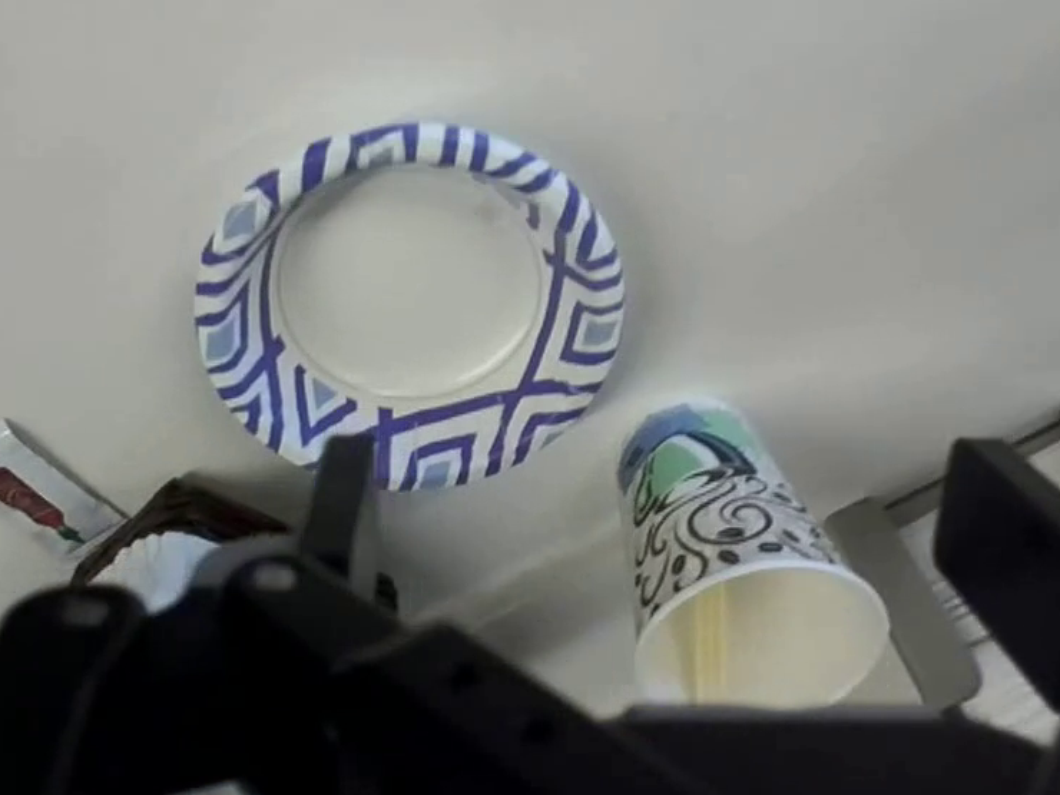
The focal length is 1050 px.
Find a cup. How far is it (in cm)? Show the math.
Location: (732, 519)
Opposite edges: (632, 565), (837, 546)
Size in pixels = √((837 − 632)² + (565 − 546)²) = 206 px
Physical size ≈ 7.1 cm
Depth = focal length × physical size / size in pixels = 1050 × 7.1 / 206 = 36.2 cm
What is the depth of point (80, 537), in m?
0.46
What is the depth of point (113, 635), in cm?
10.3
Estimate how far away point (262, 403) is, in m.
0.39
